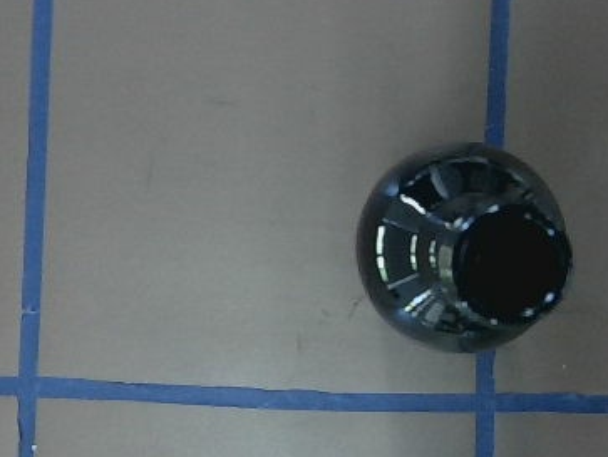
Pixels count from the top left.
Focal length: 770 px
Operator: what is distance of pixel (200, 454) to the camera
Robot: approx. 0.418 metres
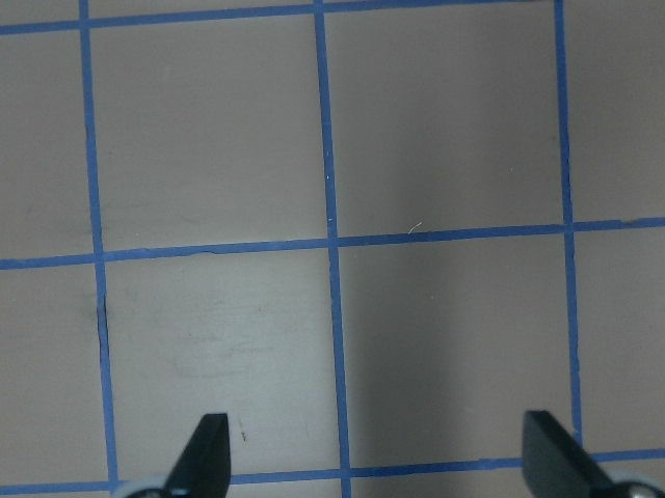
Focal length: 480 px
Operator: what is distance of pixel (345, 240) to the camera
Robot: approx. 0.491 metres
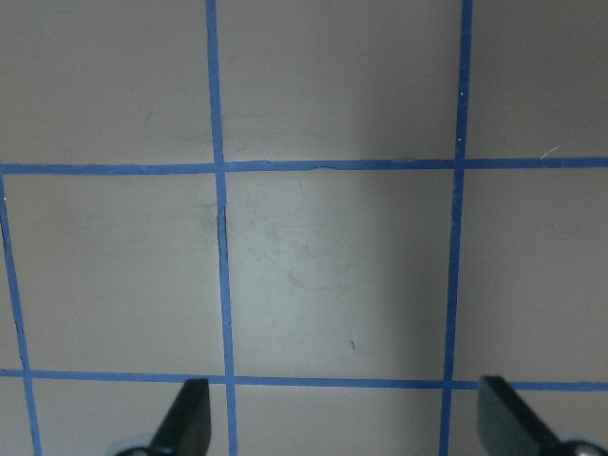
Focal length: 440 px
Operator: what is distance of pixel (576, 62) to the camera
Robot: approx. 0.409 metres
